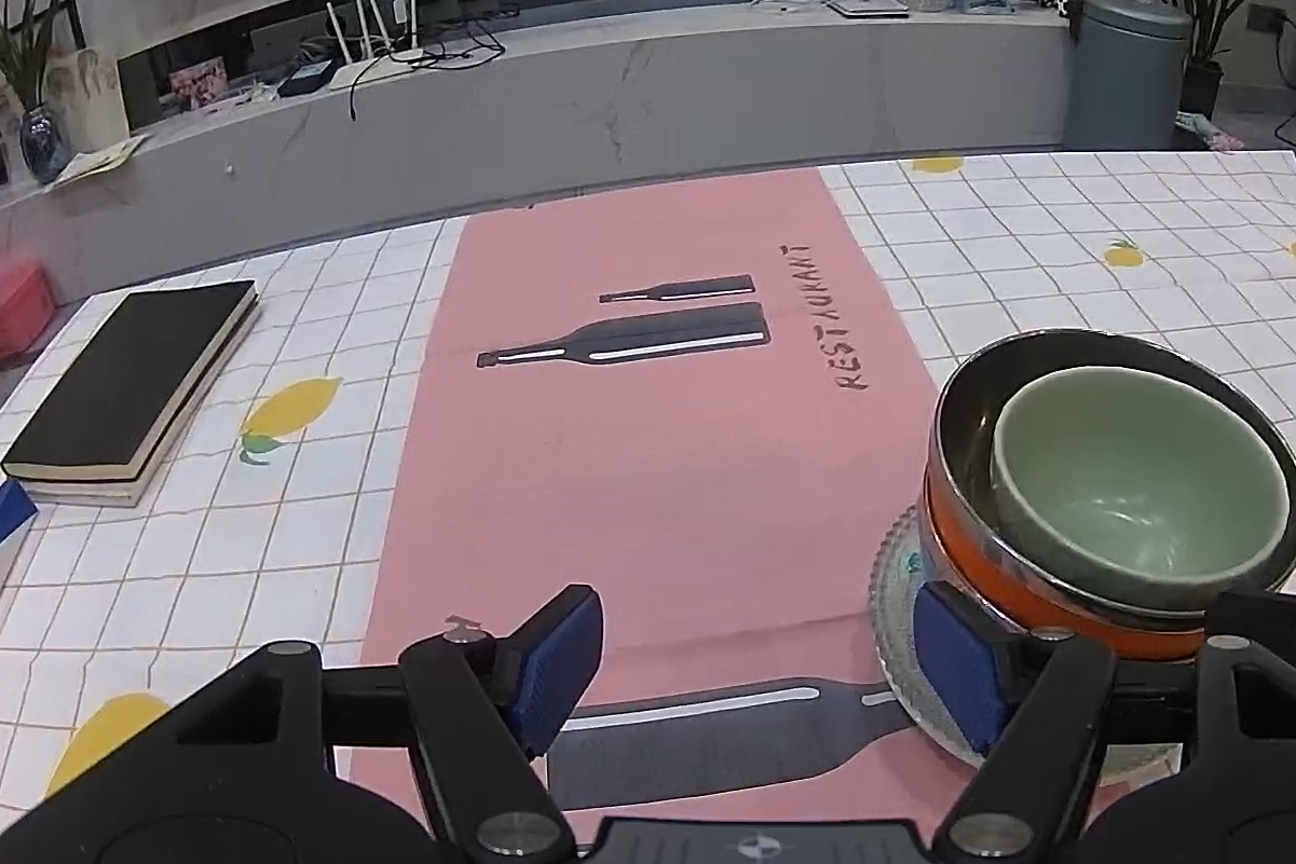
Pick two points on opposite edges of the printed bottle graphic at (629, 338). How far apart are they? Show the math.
True span ≈ 17.3 cm
Edges: (478, 358), (766, 321)
Span in the image = √((766 − 478)² + (358 − 321)²) = 290 px
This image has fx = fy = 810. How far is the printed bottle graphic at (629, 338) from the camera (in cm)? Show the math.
Distance = focal length × true span ÷ span in the image = 810 × 17.3 ÷ 290 = 48.3 cm
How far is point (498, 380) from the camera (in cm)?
44.4
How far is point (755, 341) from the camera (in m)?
0.46
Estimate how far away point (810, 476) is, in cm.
38.0
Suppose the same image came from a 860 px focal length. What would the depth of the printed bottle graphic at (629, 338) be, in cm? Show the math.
Distance = focal length × true span ÷ span in the image = 860 × 17.3 ÷ 290 = 51.3 cm
